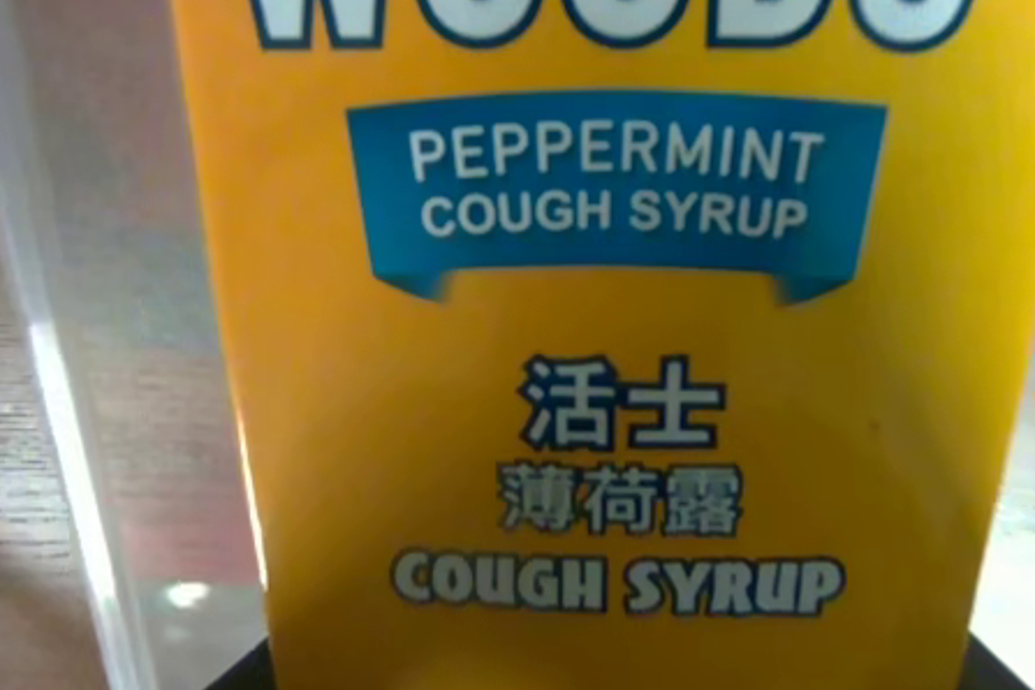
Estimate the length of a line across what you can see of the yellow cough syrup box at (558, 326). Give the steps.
True size ≈ 5.7 cm
Opposite edges: (223, 326), (1033, 326)
Size in pixels = 1033 - 223 = 810 px
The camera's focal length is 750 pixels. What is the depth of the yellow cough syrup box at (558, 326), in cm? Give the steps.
Distance from the camera = focal length × true size / size in pixels = 750 × 5.7 / 810 = 5.3 cm
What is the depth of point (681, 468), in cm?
5.3
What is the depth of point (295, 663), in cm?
6.2
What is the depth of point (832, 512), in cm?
5.4
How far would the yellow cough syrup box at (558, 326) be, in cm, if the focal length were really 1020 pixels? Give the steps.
Distance from the camera = focal length × true size / size in pixels = 1020 × 5.7 / 810 = 7.2 cm
